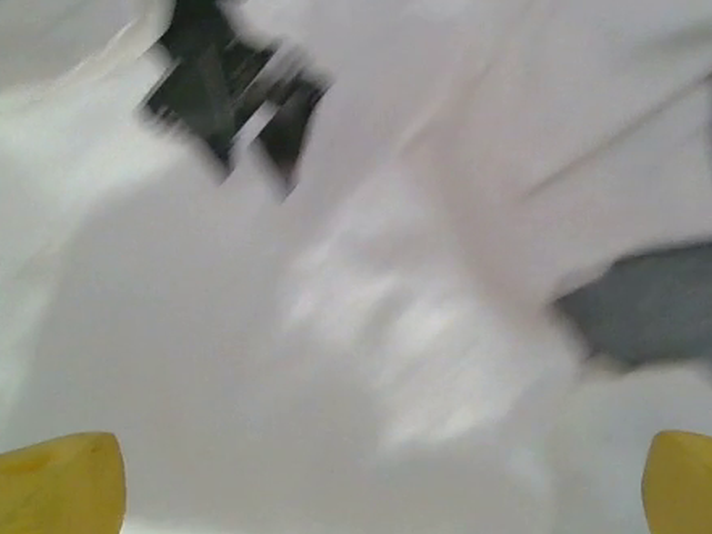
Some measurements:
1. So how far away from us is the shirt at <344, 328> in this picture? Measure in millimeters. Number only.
264
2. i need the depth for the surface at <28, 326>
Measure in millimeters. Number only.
296
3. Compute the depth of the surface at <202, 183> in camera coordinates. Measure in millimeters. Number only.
288
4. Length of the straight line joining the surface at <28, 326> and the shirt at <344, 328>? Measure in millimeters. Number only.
149
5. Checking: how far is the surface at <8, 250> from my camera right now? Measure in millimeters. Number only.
296
